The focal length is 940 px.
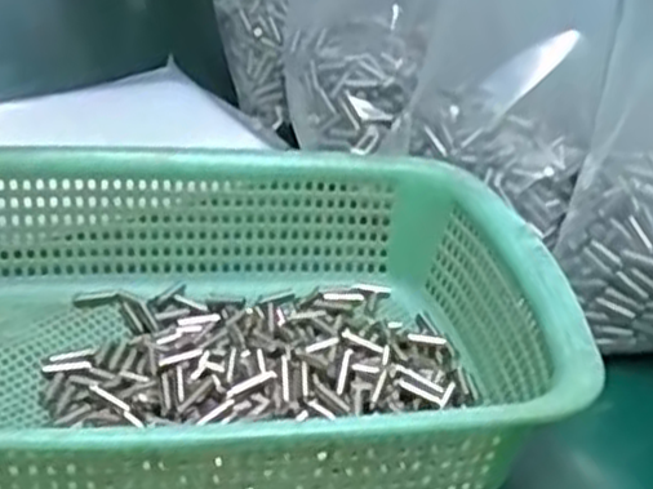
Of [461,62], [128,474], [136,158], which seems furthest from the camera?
[461,62]

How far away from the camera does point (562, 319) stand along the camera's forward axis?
1.254ft

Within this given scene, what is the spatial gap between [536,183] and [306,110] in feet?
0.637

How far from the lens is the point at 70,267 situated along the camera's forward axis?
49.4 centimetres

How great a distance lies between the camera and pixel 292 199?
50.3cm

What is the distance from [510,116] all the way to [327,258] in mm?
145

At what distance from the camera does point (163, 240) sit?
0.502 m

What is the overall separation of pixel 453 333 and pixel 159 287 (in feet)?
0.512

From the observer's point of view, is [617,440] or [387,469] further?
[617,440]

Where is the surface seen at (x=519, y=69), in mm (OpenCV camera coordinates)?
(107, -97, 518)

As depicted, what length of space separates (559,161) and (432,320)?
12.1 cm

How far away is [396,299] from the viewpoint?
0.515 m

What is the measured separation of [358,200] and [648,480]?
21.8 centimetres

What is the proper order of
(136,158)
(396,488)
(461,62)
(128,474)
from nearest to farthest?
(128,474) → (396,488) → (136,158) → (461,62)

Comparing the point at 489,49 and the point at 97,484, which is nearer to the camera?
the point at 97,484

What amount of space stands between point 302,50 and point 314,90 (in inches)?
1.10

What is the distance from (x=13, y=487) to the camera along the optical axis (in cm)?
31.9

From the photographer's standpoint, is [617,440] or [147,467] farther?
[617,440]

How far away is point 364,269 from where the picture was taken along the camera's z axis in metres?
0.524

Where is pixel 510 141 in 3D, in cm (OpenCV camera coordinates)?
(10.4, -5.8, 52.8)

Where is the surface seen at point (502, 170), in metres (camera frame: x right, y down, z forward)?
(0.098, -0.040, 0.517)

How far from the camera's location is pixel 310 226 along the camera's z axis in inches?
20.12

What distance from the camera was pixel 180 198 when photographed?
1.621 ft
